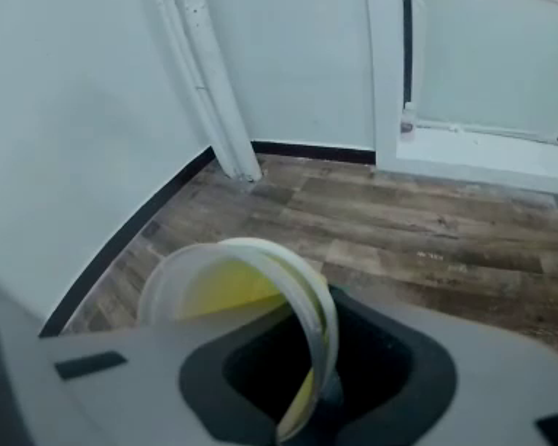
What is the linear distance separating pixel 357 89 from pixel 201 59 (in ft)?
1.993

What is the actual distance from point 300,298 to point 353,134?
0.944 meters

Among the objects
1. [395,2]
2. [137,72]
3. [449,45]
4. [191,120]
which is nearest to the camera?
[395,2]

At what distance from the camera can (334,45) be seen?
619 mm

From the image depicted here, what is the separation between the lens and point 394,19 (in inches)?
17.57

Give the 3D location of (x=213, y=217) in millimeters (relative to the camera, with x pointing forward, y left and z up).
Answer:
(1031, 301, 19)

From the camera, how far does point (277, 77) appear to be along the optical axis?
0.842 meters

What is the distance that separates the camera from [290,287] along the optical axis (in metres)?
0.089

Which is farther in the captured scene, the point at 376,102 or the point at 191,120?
the point at 191,120

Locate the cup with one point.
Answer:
[222, 286]

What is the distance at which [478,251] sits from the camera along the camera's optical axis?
0.537 meters

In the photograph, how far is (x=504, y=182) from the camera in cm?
61.1

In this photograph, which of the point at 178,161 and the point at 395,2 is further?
the point at 178,161

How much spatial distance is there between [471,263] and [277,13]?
1.111 metres

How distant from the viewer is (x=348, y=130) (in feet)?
2.857

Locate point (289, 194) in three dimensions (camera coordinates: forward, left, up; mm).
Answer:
(983, -44, 125)

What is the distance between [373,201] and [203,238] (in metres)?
0.722

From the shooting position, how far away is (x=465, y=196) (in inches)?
26.47
